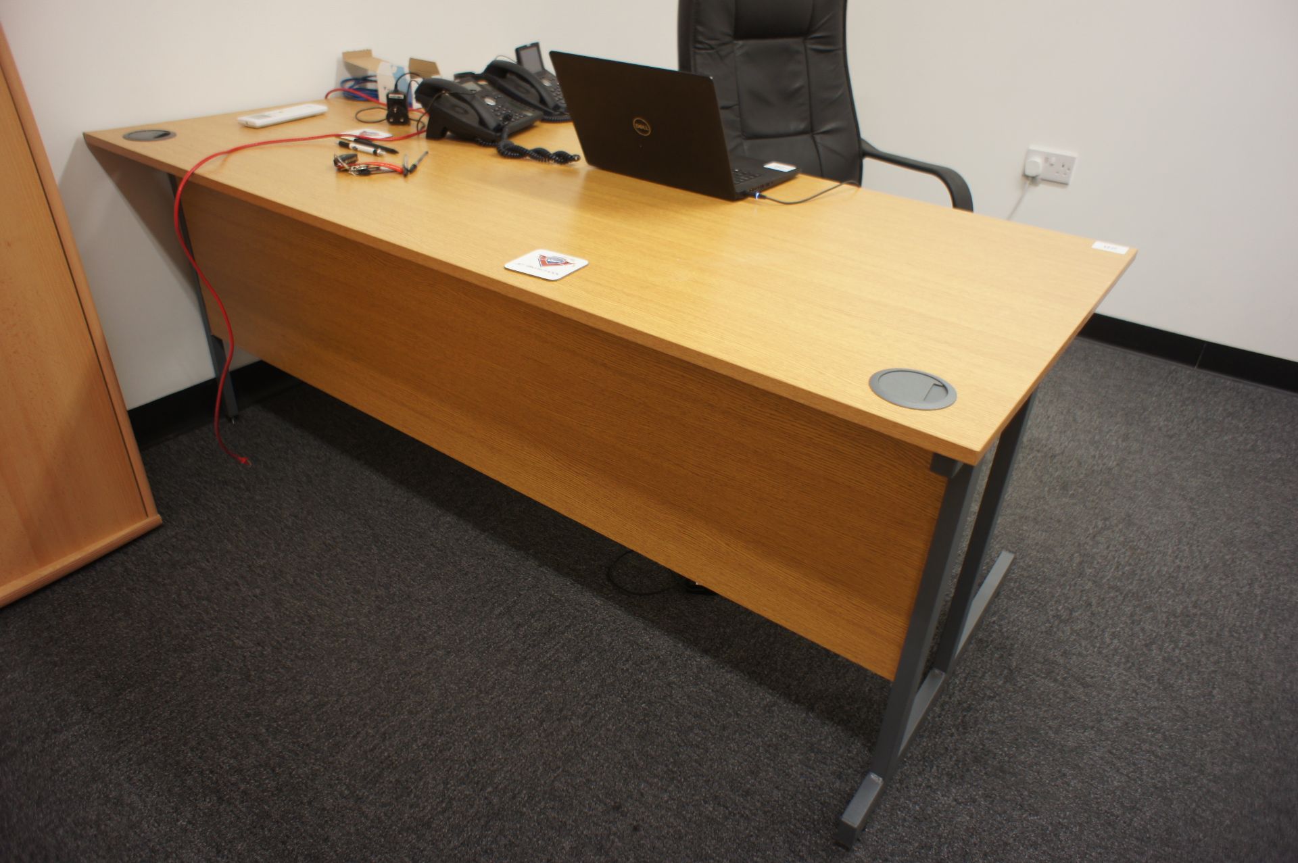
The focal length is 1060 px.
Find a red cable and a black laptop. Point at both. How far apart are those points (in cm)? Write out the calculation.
Red cable: pixel (205, 279), depth ≈ 225.6 cm
Black laptop: pixel (657, 129), depth ≈ 182.6 cm
Difference across the image ≈ 97.6 cm
Depth difference = 225.6 - 182.6 = 43.0 cm
Straight-line distance = √(difference across the image² + depth difference²) = √(97.6² + 43.0²) = 106.7 cm
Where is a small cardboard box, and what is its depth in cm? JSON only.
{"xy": [389, 71], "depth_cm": 232.7}
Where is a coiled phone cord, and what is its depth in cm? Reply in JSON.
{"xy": [529, 153], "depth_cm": 204.4}
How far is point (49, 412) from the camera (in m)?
1.882
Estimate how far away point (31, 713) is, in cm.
172.3
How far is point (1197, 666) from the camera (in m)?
1.876
